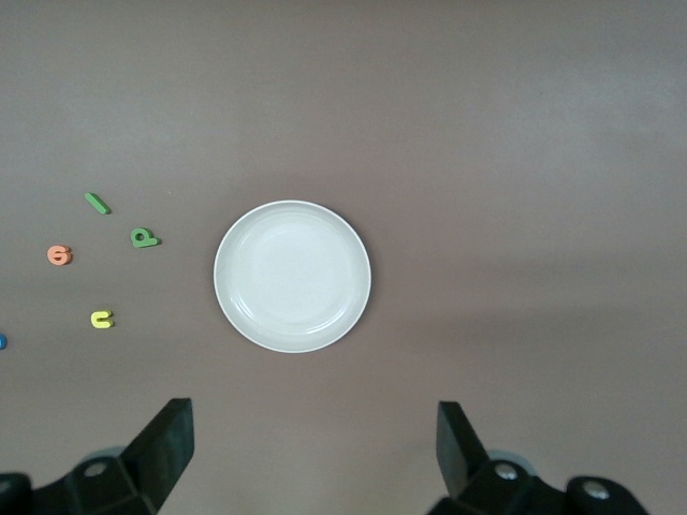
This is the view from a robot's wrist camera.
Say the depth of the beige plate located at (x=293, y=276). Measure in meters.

The depth is 0.545 meters.

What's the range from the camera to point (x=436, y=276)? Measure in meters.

Looks like 0.548 meters.

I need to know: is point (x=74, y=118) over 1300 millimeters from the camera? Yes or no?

No.

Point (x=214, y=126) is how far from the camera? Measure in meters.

Close to 0.513 meters.

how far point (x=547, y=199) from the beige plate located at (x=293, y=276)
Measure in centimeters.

I'd say 34.3 centimeters.

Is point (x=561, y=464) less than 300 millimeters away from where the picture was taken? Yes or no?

No.

